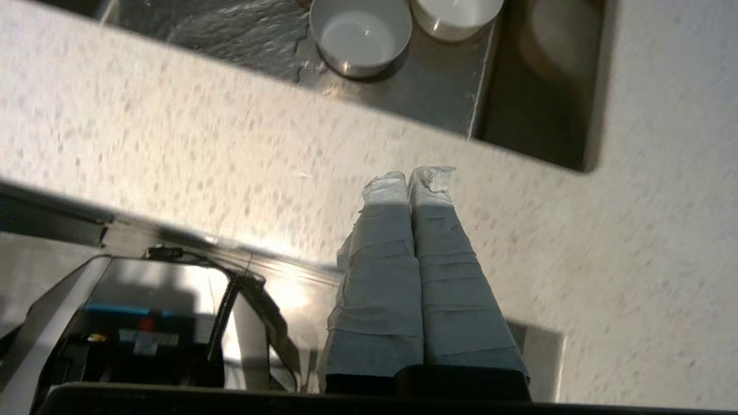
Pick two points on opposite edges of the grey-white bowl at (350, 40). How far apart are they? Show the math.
True span ≈ 11.8 cm
Opposite edges: (313, 40), (409, 40)
Apparent span = 409 - 313 = 96 px
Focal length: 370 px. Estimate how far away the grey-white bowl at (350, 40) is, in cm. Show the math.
Depth = focal length × true span / apparent span = 370 × 11.8 / 96 = 45.5 cm
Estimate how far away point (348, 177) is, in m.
0.211
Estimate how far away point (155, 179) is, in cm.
19.6
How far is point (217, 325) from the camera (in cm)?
77.0
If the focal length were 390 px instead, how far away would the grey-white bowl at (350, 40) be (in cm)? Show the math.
Depth = focal length × true span / apparent span = 390 × 11.8 / 96 = 47.9 cm
